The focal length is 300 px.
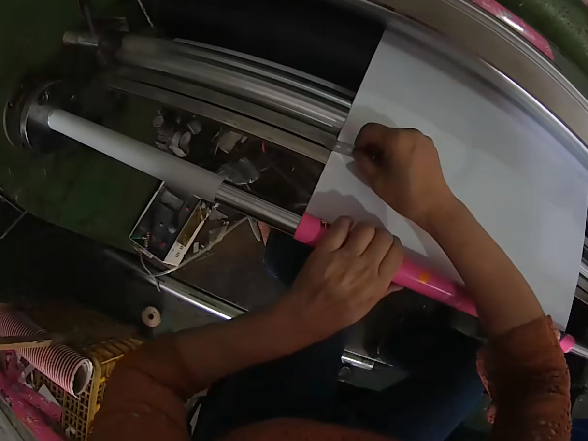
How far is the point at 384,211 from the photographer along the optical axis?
0.324 metres

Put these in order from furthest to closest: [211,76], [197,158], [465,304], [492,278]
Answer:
1. [197,158]
2. [211,76]
3. [465,304]
4. [492,278]

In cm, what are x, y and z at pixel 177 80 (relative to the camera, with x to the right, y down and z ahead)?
(-15.9, -19.0, 34.7)

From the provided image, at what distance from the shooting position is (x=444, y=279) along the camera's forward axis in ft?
0.906

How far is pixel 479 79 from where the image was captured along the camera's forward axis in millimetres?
342

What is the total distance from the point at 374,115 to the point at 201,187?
8.65 inches

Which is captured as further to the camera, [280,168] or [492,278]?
[280,168]

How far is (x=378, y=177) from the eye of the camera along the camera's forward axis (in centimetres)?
27.7

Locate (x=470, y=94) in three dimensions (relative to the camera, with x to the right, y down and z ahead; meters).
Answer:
(0.252, -0.183, 0.343)

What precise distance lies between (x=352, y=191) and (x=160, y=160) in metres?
0.219

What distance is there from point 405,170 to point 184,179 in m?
0.219

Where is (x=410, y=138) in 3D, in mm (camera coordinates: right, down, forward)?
(108, -76, 252)

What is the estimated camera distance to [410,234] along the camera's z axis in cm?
31.8

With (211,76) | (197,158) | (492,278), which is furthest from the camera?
(197,158)

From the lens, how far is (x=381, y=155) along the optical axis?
10.66 inches

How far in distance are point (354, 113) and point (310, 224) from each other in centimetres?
15.6

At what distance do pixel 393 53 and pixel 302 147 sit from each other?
19.6 cm

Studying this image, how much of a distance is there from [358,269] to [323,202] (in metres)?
0.093

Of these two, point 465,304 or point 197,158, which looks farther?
point 197,158

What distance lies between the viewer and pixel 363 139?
292 mm

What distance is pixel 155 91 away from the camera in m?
0.344

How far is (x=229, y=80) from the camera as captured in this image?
354mm
